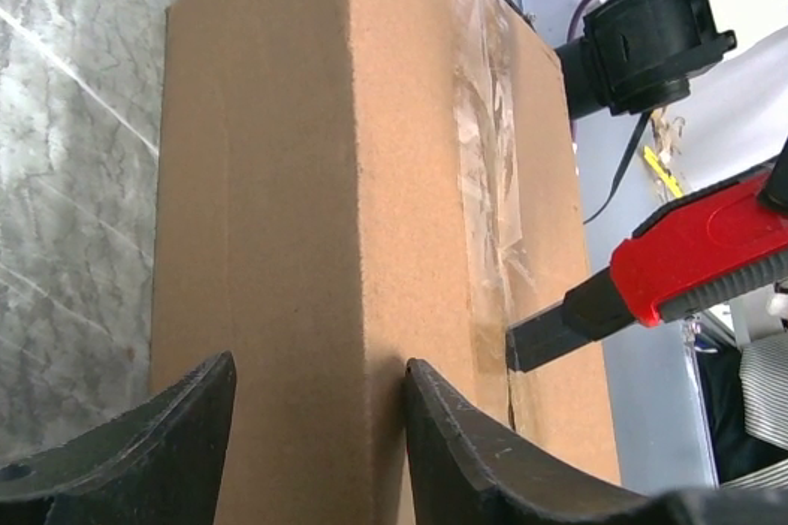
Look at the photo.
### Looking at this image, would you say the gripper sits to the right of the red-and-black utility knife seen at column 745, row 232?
No.

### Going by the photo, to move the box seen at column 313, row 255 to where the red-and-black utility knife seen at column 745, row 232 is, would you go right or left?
Right.

